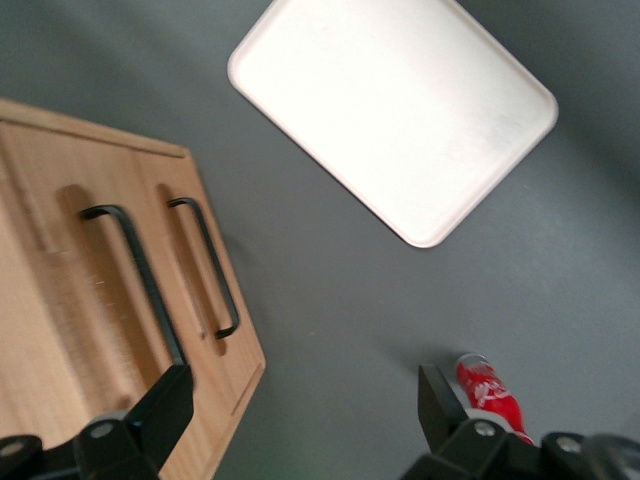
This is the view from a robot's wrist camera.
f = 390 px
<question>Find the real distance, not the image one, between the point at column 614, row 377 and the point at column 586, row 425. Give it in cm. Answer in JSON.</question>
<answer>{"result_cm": 8.4}</answer>
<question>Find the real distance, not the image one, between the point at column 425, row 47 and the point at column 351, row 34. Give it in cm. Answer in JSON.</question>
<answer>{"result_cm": 10.0}</answer>
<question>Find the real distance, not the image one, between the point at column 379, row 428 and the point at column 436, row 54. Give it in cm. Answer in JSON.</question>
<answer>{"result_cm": 55.1}</answer>
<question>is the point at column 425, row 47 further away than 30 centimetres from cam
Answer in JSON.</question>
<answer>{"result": true}</answer>
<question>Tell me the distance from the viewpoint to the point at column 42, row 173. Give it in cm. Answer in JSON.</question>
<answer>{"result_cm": 26.9}</answer>
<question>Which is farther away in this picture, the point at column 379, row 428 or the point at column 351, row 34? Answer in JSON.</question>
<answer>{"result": "point at column 379, row 428"}</answer>
